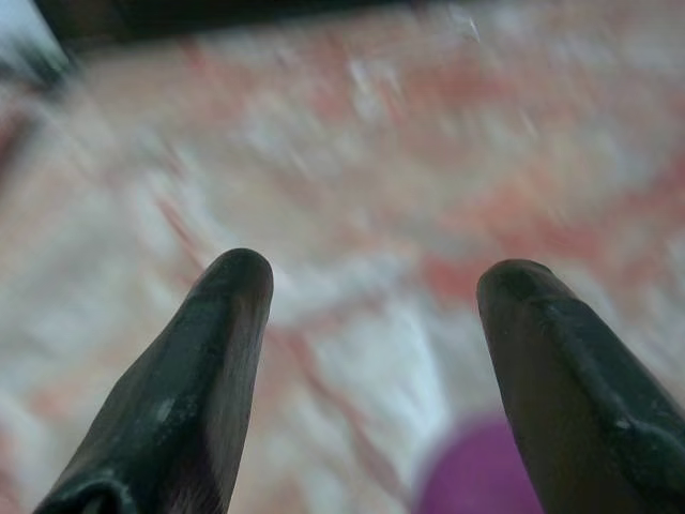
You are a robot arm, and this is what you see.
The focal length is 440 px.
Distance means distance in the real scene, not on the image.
Q1. Please give distance of the spot at pixel (x=185, y=185) from the spot at pixel (x=237, y=217).
A1. ~7.4 cm

Q2. Please give distance of the spot at pixel (x=574, y=212) from the spot at pixel (x=365, y=228).
A2. ~15.3 cm

Q3. Please give distance of the spot at pixel (x=532, y=236) from the spot at pixel (x=319, y=387).
A3. ~18.2 cm

